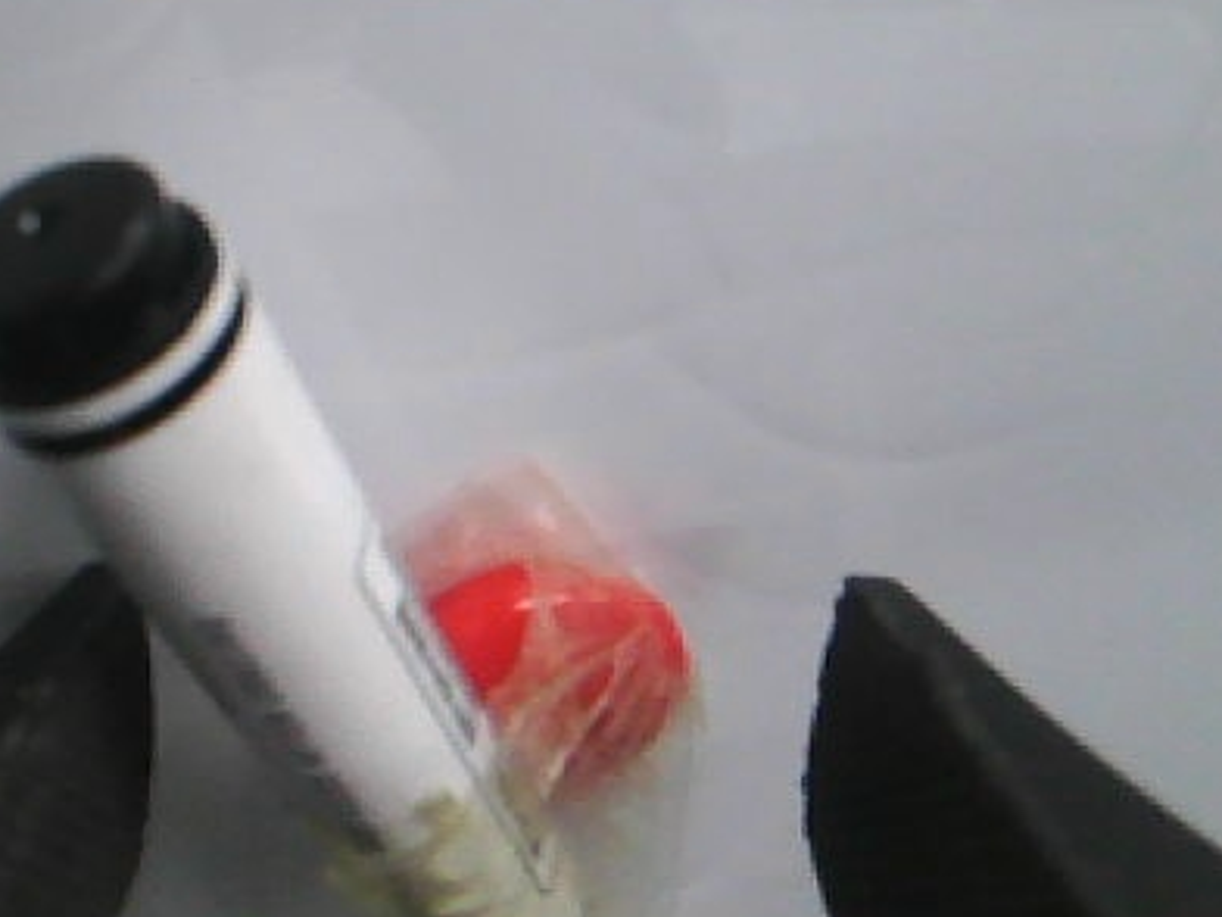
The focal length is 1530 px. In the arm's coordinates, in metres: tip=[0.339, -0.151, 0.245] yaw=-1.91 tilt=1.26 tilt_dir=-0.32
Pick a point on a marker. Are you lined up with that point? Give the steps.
Marker: at (254, 525)
Spot straight below the gripper: (486, 690)
Offset right in the image: about -0.013 m
Offset up in the image: about -0.010 m (measured parallel to the ground, though from here the point appears above the landing spot)
Image right, in the arm's axes = (cos(yaw), sin(yaw)) = (cos(-1.91), sin(-1.91)) = (-0.333, -0.943)
Image up, in the arm's axes = (-sin(yaw), cos(yaw)) = (0.943, -0.333)
Move = offset right * image right + offset up * image up = -0.013 * (-0.333, -0.943) + (-0.010) * (0.943, -0.333) = (-0.005, 0.016) m
Goal = tip + move = (0.339, -0.151) + (-0.005, 0.016) = (0.334, -0.135) m
Length of the move = sqrt((-0.005)^2 + 0.016^2) = 0.017 m
Lined up (within 0.02 m)? 0.017 < 0.02, so yes
